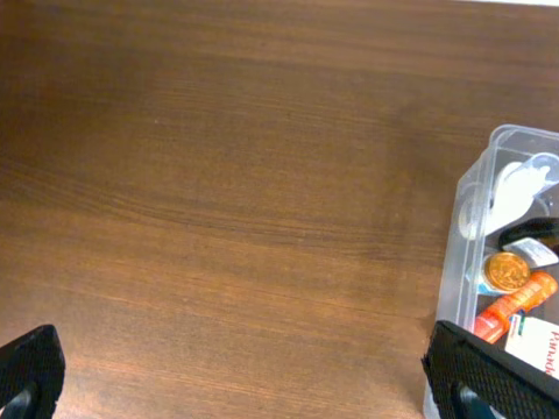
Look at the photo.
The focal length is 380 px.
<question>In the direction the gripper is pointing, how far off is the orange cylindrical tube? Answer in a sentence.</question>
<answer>The along-axis distance from the fingertips to the orange cylindrical tube works out to 9.5 inches.</answer>
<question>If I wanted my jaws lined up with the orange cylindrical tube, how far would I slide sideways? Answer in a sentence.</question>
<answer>The horizontal offset in the image from the tool tip to the orange cylindrical tube is 11.5 inches right.</answer>
